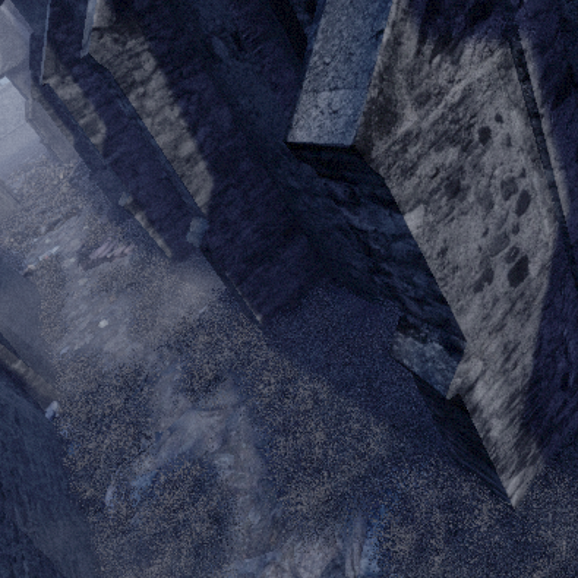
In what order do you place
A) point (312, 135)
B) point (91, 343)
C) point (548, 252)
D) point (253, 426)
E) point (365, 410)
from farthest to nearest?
point (91, 343) > point (253, 426) > point (365, 410) > point (548, 252) > point (312, 135)

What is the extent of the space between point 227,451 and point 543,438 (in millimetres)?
4028

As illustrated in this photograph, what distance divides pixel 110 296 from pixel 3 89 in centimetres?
8228

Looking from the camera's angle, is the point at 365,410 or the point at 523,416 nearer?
the point at 523,416

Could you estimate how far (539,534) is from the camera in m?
3.95

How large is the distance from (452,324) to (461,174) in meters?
0.99

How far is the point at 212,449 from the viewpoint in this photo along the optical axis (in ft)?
22.5

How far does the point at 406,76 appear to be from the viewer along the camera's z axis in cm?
229

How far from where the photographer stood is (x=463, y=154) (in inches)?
106

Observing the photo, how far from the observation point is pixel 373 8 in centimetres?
223

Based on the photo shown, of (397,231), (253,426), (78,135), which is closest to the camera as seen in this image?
(397,231)

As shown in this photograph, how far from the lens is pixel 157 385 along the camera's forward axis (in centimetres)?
851

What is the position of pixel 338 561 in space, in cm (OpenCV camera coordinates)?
(49, 266, 498)

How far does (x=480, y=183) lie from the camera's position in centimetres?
284

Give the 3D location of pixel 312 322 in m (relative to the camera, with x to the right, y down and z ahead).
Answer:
(0.37, 0.50, 7.55)

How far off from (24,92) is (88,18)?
103 ft

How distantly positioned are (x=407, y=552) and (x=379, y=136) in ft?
12.6

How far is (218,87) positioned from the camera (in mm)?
5918

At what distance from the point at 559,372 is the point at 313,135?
297 cm

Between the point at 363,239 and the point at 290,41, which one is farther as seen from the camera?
the point at 290,41

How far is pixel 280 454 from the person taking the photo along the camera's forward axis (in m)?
5.80

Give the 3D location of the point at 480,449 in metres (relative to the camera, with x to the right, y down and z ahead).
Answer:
(1.47, 1.21, 3.81)

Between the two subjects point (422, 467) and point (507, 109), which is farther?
point (422, 467)
